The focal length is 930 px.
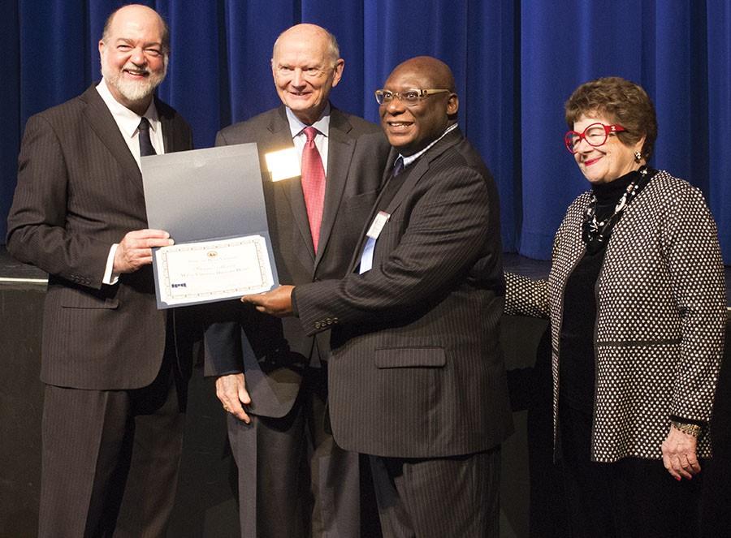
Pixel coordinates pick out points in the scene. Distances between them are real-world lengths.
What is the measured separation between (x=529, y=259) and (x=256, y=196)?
162 cm

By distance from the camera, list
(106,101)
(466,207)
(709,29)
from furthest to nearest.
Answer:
(709,29), (106,101), (466,207)

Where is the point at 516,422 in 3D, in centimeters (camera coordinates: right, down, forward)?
(44, 45, 271)

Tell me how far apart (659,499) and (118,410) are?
1.35 metres

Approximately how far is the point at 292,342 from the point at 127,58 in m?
0.84

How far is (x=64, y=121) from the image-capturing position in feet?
7.59

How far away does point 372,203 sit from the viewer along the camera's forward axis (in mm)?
2307

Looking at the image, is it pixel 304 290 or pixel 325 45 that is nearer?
pixel 304 290

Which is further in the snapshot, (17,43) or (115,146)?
(17,43)

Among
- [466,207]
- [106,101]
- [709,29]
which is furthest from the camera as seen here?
[709,29]

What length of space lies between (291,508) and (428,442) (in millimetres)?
600

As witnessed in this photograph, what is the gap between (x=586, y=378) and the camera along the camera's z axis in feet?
7.11

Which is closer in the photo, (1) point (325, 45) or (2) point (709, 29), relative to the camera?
(1) point (325, 45)

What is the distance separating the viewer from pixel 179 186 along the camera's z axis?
215cm

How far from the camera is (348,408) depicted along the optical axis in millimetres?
2107

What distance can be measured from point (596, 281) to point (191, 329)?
3.53ft

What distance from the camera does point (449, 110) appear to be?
2.13 meters

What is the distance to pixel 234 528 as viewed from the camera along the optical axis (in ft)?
9.73

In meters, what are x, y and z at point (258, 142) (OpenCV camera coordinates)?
(-0.28, -0.33, 2.40)

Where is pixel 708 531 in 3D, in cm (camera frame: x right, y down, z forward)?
(96, 74, 260)

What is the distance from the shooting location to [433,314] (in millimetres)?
2068

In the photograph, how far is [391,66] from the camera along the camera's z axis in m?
3.58

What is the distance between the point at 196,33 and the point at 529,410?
2.16m
